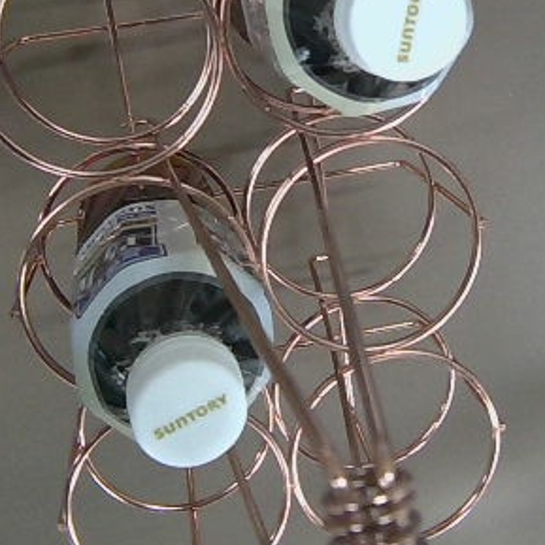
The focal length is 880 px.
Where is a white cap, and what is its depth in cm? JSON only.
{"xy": [187, 404], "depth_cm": 24.5}
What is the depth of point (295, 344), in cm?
47.8
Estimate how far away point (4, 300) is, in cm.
46.2
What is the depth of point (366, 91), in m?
0.273
